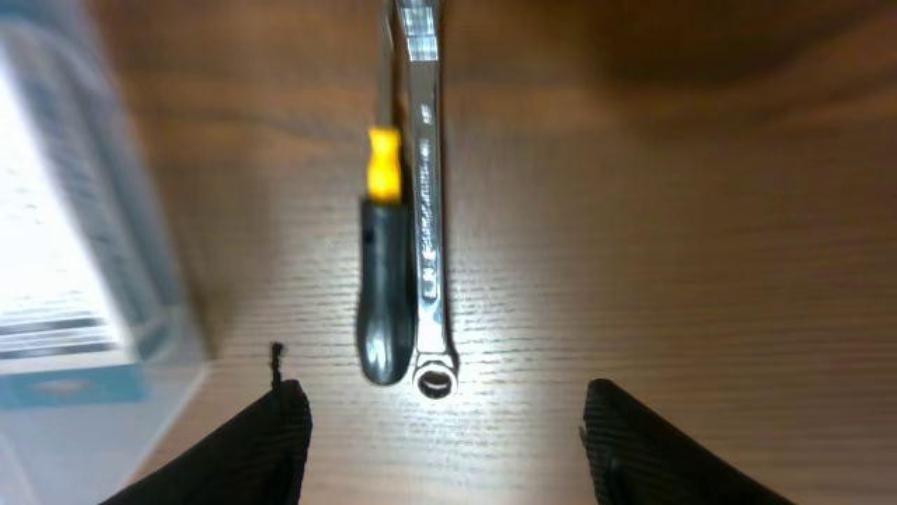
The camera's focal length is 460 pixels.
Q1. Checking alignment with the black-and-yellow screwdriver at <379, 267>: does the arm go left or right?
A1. left

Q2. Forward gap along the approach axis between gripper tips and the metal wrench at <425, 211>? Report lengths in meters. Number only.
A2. 0.081

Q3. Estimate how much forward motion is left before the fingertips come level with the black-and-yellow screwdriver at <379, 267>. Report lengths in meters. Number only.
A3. 0.072

